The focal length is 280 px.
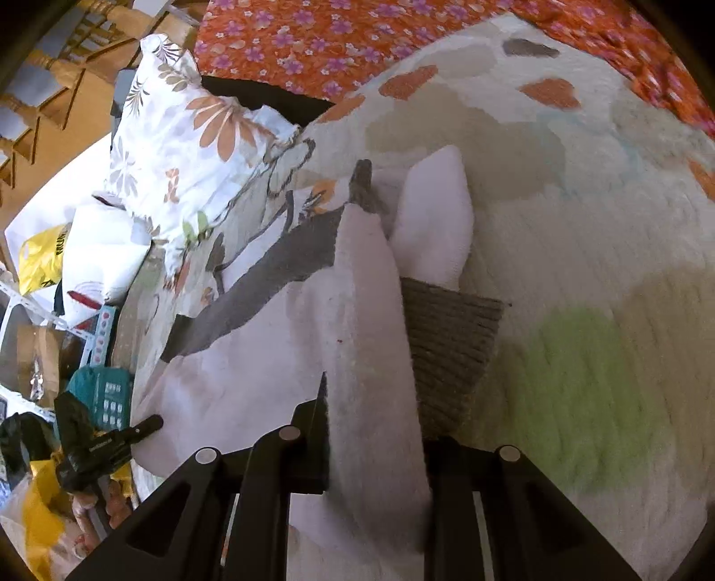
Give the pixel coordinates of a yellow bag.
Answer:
(40, 259)

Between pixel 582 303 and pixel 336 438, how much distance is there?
13.0 centimetres

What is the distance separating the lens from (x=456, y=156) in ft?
0.555

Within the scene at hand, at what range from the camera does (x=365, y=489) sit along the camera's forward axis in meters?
0.068

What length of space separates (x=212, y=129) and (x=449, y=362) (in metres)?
0.472

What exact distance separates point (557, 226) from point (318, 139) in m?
0.316

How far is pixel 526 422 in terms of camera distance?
102 millimetres

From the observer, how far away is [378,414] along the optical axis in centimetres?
8.2

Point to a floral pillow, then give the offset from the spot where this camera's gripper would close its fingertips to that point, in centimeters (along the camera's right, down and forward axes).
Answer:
(188, 148), offset (-28.3, -31.0, 22.0)

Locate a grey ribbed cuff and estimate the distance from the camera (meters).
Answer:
[447,349], 0.107 meters

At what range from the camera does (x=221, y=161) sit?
0.375 m

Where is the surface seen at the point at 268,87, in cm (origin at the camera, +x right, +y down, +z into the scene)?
(-14.9, -38.6, 35.0)

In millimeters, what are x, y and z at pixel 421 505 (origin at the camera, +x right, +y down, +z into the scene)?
(20, 59, 64)

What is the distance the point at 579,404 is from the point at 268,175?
1.473 feet

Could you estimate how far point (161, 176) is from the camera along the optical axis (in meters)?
0.395

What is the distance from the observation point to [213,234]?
0.452 meters

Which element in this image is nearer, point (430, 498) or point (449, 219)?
point (430, 498)

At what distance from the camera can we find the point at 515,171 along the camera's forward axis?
0.148 meters

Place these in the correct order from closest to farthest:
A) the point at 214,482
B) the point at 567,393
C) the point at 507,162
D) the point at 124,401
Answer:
the point at 214,482 < the point at 567,393 < the point at 507,162 < the point at 124,401

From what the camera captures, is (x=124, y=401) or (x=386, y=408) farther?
(x=124, y=401)

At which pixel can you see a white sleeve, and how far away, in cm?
(438, 224), 16.8 cm
